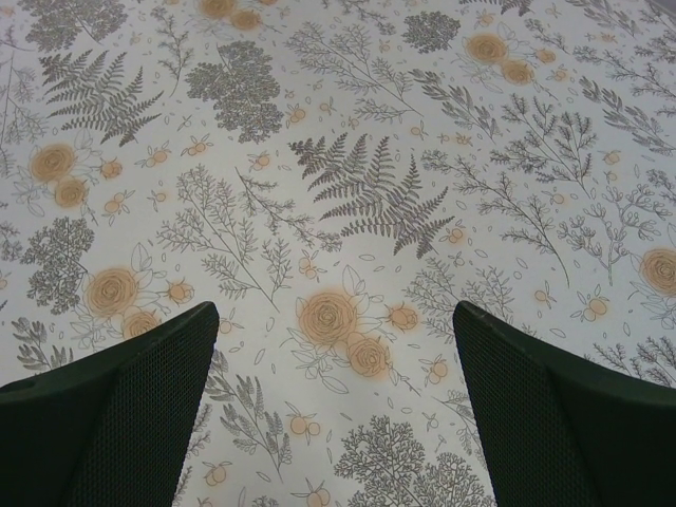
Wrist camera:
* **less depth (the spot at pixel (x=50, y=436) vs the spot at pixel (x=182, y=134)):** the spot at pixel (x=50, y=436)
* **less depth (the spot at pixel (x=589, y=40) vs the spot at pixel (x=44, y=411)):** the spot at pixel (x=44, y=411)
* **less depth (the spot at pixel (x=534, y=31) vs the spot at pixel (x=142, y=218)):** the spot at pixel (x=142, y=218)
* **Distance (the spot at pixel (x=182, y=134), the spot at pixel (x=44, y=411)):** 36.0 centimetres
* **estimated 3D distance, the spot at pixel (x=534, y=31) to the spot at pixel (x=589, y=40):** 5.4 centimetres
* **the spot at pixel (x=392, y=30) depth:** 42.5 centimetres
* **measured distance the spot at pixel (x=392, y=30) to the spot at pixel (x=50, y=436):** 45.8 centimetres
